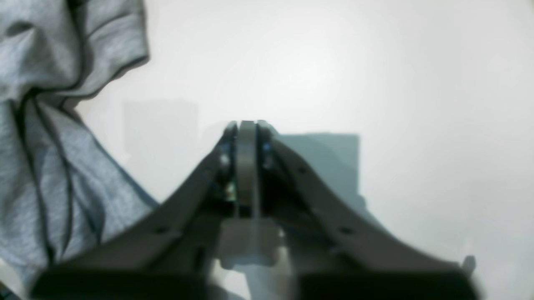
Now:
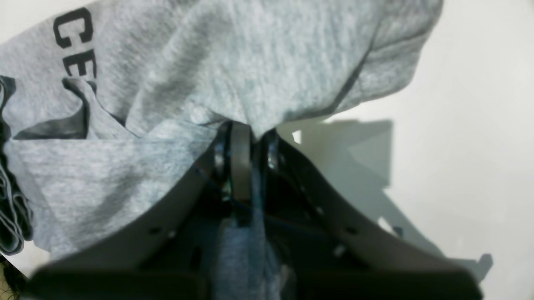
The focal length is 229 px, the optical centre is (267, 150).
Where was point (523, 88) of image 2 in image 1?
[506, 23]
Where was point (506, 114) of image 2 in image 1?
[490, 51]
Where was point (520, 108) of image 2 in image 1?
[503, 45]
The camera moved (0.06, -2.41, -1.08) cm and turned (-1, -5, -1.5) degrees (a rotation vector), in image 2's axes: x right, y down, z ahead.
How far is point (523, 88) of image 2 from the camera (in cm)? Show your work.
In image 1: (506, 23)
Lens distortion: too large to triangulate
Estimated depth ≈ 8.9 cm
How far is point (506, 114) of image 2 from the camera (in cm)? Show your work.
In image 1: (490, 51)
Lens distortion: small
With the camera's turn undone = (490, 51) rotated by (1, 5, 1.5) degrees = (538, 43)
Shift in y = 43 − 114 = -71 px
Pixels from centre = 43 − 150 = -107 px
Depth = (focal length × move down − pixels from centre × move ahead) ÷ shift = (229 × (-2.41) − (-107) × (-1.08)) ÷ (-71) = (-551.89 − 115.56) ÷ (-71) = -667.45 ÷ (-71) = 9.4 cm
